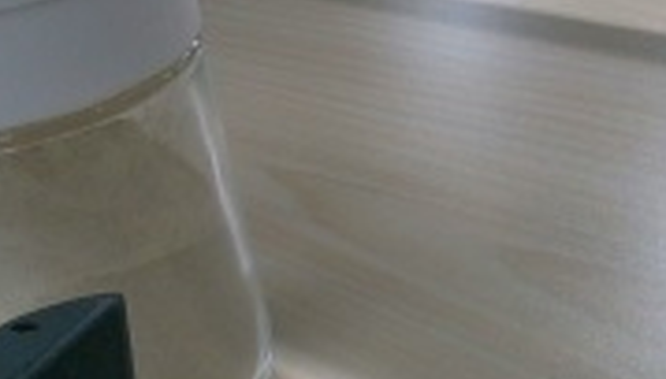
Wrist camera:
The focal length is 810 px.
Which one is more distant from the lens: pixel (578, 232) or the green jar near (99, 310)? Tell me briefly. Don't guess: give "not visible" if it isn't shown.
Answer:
not visible
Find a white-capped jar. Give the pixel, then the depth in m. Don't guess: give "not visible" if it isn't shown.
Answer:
(16, 98), 0.172 meters
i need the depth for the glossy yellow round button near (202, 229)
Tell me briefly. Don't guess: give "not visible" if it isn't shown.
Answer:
not visible
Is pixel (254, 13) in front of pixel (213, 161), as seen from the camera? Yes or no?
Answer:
no
